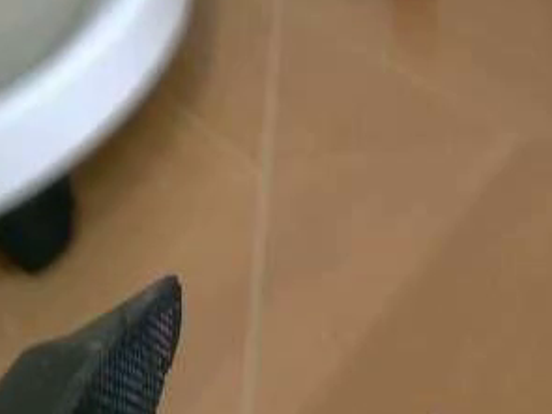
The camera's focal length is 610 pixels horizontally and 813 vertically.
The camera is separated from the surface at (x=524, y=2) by 21.3 inches.
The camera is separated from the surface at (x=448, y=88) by 19.5 inches.
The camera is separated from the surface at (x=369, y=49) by 21.4 inches.
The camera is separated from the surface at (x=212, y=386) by 15.0 inches.
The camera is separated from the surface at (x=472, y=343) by 14.1 inches.
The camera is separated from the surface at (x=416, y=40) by 21.3 inches.
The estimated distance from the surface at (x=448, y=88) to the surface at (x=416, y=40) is 2.4 inches.
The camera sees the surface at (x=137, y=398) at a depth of 4.1 inches.
